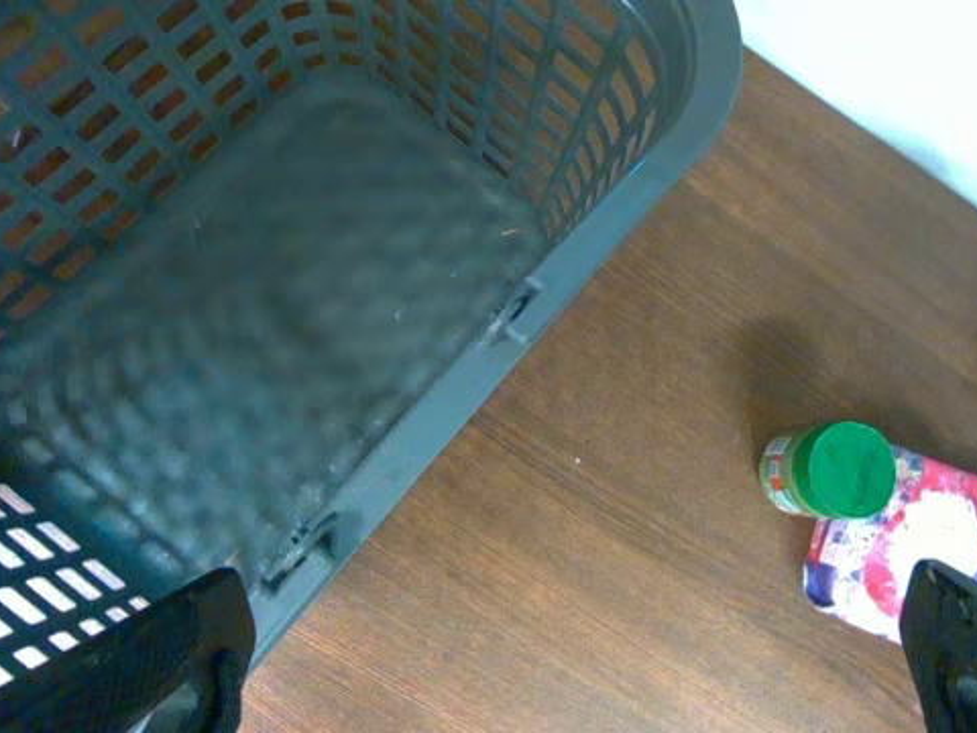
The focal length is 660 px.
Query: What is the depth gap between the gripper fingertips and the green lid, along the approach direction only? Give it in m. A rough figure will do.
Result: 0.30
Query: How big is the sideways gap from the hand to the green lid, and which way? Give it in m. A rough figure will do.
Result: right by 0.18
